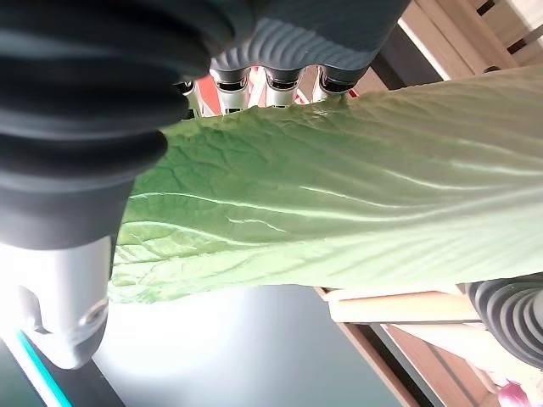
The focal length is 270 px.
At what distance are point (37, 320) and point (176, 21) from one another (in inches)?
3.33

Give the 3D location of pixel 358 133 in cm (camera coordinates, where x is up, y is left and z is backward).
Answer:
(3.2, -4.0, -10.6)

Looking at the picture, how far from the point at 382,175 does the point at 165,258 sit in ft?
0.30

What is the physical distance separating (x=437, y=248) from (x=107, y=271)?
0.12 metres

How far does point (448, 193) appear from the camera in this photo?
0.335ft

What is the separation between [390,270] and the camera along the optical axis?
0.12 m

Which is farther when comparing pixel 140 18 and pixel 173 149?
pixel 173 149

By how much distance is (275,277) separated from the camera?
120 mm

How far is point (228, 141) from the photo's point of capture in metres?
0.11

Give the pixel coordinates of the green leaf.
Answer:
(340,204)

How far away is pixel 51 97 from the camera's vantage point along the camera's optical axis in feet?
0.15

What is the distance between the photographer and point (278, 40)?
7.7 cm

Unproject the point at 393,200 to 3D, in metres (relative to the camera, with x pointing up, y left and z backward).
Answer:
(0.006, -0.051, -0.102)

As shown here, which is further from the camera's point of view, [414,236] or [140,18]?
[414,236]

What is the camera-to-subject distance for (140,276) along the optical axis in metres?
0.11

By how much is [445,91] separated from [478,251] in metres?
0.07

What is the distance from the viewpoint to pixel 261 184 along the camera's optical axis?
0.336ft
